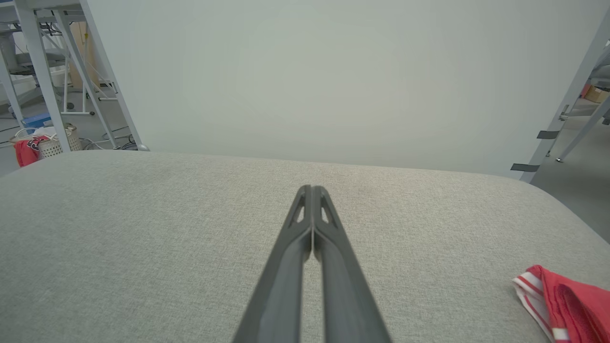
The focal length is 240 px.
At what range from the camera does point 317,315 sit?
207 mm

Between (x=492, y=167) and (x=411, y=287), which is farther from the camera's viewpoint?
(x=492, y=167)

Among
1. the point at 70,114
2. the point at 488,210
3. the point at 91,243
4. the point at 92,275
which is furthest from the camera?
the point at 70,114

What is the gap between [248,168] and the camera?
1.426 feet

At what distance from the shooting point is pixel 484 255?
0.856 feet

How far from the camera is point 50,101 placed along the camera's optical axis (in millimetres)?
954

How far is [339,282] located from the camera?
6.4 cm

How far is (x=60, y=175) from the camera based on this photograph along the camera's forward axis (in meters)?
0.424

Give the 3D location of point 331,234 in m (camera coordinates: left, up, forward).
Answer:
(-0.009, -0.021, 0.077)

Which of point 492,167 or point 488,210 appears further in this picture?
point 492,167

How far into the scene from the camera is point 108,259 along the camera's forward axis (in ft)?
0.840

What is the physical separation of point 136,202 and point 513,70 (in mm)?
758

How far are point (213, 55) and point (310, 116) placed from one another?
11.60 inches

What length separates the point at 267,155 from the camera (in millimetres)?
726

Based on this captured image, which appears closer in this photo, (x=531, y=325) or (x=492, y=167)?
(x=531, y=325)

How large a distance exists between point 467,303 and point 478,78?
0.495 meters

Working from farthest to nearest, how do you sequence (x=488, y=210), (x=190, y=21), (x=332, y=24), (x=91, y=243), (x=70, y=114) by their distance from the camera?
1. (x=70, y=114)
2. (x=190, y=21)
3. (x=332, y=24)
4. (x=488, y=210)
5. (x=91, y=243)

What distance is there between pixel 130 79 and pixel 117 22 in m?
0.153

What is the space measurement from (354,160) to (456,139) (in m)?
0.260

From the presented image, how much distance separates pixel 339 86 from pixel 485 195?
1.248 feet

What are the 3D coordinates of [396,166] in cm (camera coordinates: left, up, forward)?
(-25.9, 1.1, 65.5)

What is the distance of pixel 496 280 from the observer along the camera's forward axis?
0.234m

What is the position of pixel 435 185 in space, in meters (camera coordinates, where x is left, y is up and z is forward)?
(-0.218, -0.025, 0.386)
